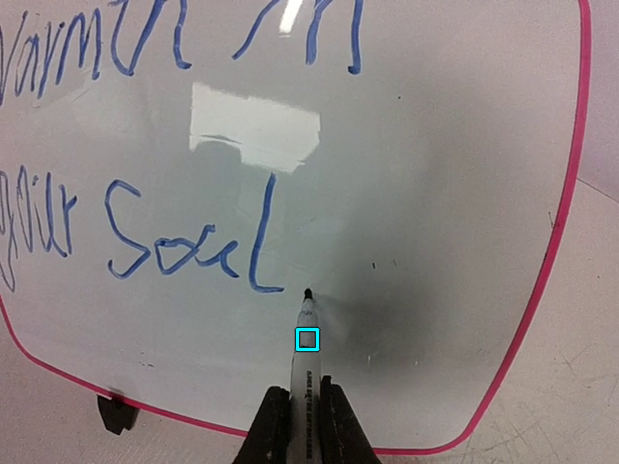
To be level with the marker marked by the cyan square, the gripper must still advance 2.4 cm.
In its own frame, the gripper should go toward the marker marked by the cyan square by 0.0 cm left and 0.3 cm up.
